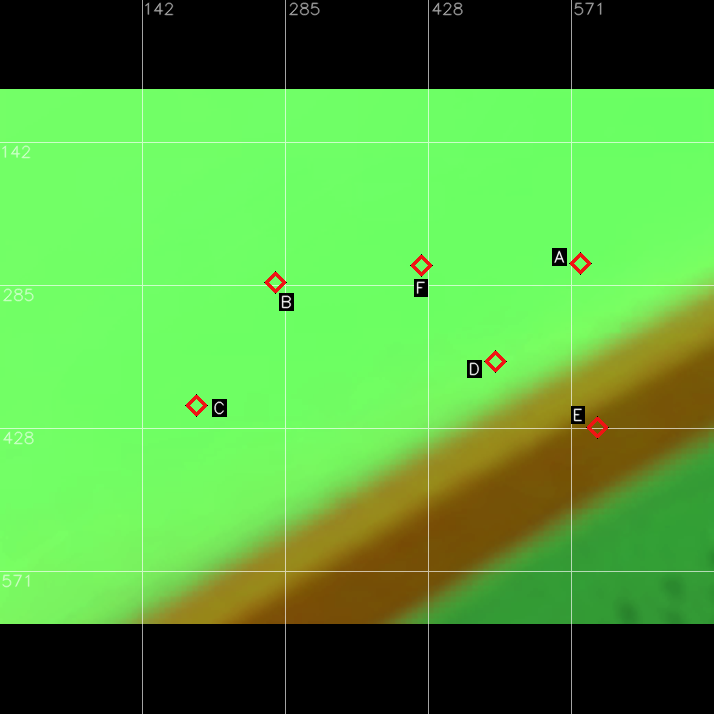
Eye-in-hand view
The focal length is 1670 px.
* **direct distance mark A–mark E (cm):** 2.8
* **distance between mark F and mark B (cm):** 2.4
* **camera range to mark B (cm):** 25.6
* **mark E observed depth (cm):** 27.1
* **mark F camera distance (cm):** 26.5
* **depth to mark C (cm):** 25.9
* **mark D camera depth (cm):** 28.1
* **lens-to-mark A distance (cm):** 27.9
